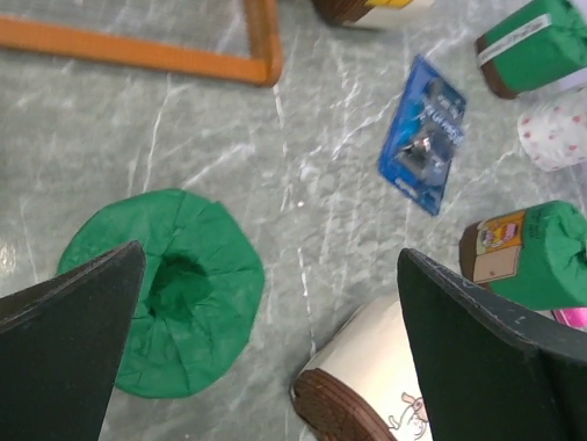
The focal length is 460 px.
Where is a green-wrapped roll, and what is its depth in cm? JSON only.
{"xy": [544, 42], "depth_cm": 58.0}
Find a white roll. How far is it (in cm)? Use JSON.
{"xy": [570, 130], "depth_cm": 62.3}
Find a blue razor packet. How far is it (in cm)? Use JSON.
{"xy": [425, 135], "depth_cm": 53.2}
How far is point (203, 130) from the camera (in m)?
0.400
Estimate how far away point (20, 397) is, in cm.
8.3
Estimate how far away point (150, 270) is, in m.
0.239
